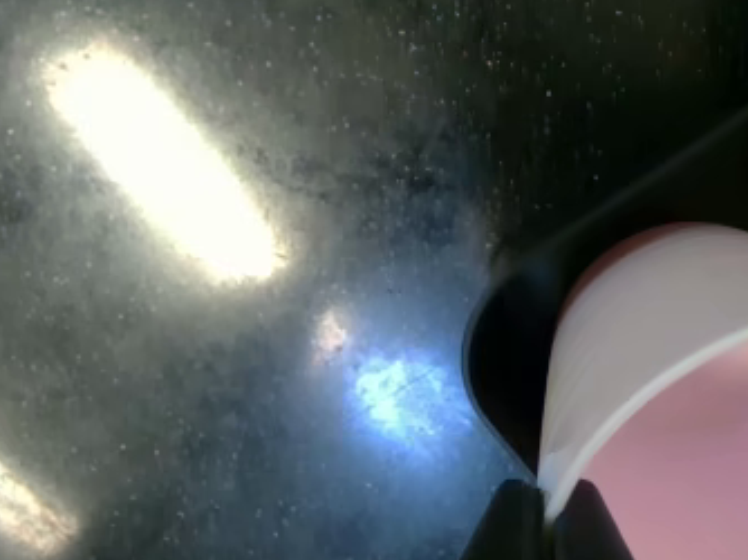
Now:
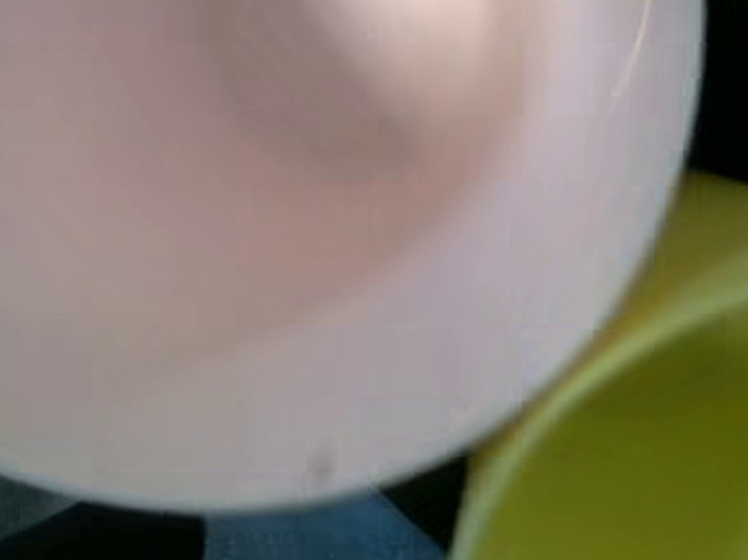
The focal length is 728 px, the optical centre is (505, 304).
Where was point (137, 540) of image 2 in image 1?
on the gripper
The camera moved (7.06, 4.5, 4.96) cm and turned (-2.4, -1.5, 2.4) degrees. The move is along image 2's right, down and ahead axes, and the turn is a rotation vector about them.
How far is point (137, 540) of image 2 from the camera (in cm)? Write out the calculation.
Match in image 1: it moves with the camera, so can't triangulate
Depth by eye ≈ 8.5 cm
